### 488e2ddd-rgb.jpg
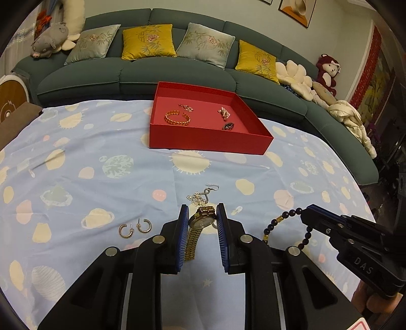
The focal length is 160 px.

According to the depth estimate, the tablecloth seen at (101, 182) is 19 centimetres from the camera.
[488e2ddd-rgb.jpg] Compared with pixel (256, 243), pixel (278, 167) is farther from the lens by 24 centimetres.
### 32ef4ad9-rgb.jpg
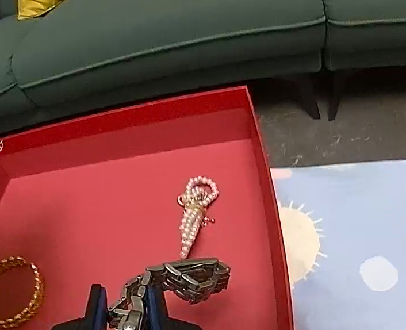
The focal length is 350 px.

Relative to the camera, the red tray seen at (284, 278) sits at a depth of 15 centimetres.
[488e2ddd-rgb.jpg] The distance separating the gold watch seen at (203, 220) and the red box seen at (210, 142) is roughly 18 centimetres.
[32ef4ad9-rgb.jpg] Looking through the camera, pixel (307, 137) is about 86 centimetres away.
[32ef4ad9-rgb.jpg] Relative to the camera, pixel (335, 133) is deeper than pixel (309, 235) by 64 centimetres.
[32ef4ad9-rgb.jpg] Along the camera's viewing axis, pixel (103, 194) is 27 centimetres out.
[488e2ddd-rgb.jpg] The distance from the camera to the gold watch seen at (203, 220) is 12 centimetres.
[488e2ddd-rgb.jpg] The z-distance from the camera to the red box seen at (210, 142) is 28 centimetres.
